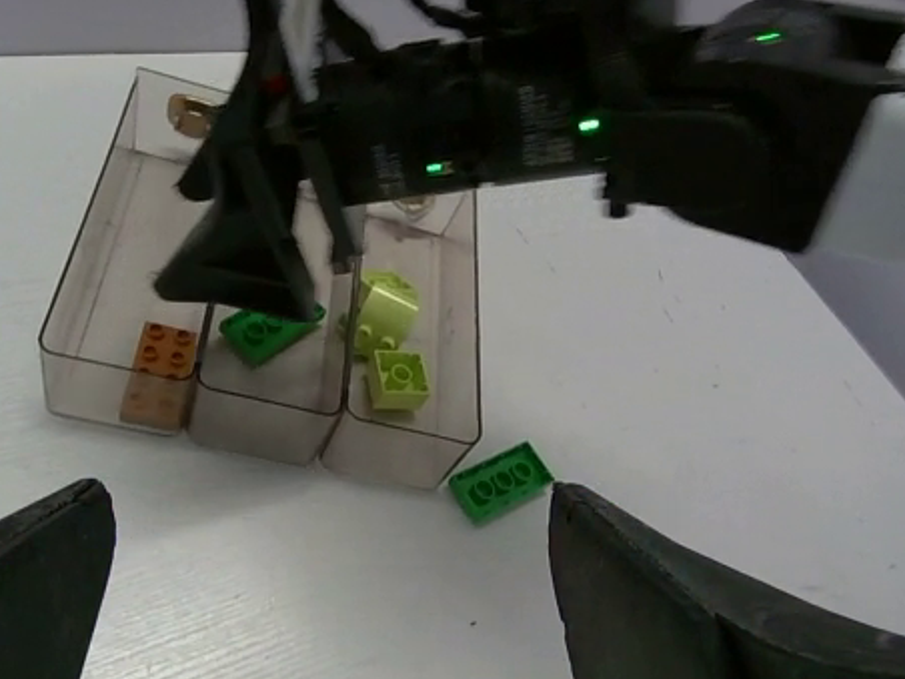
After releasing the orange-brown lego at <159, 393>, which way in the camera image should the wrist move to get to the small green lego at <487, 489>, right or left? right
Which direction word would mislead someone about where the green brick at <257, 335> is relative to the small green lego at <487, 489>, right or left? right
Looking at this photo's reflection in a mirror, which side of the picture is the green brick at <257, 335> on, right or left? right
